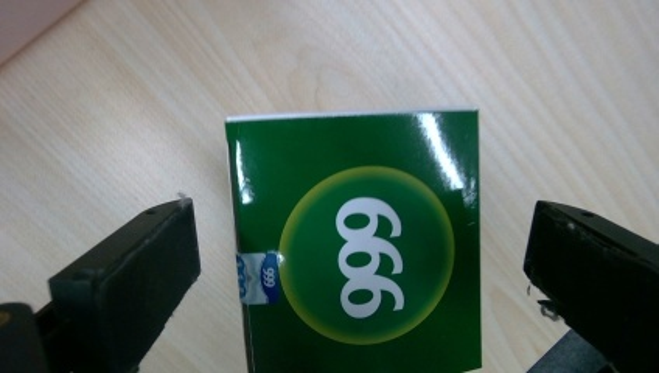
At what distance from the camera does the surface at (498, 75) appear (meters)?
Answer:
0.183
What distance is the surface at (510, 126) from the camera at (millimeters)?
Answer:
187
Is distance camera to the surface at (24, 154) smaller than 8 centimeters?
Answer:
no
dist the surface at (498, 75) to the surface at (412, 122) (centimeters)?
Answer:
11.8
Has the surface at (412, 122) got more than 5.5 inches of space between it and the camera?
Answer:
no
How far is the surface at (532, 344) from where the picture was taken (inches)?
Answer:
8.1
